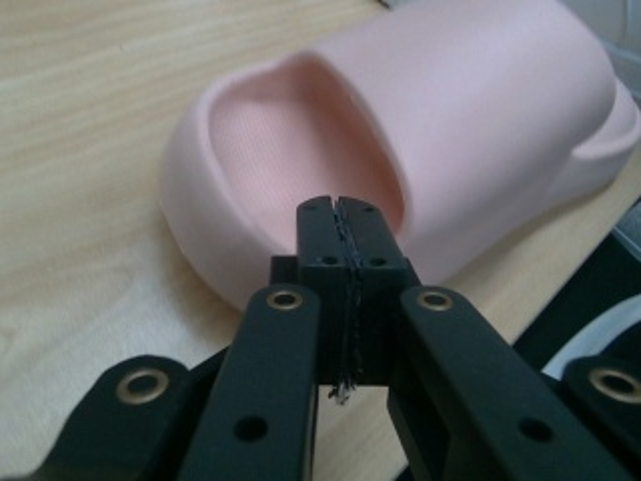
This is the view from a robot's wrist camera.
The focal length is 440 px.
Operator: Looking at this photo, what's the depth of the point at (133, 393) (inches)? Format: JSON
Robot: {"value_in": 2.3}
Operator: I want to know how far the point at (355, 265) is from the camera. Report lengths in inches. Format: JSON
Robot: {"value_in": 3.4}
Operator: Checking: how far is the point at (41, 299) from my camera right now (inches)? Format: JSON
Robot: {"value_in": 5.0}
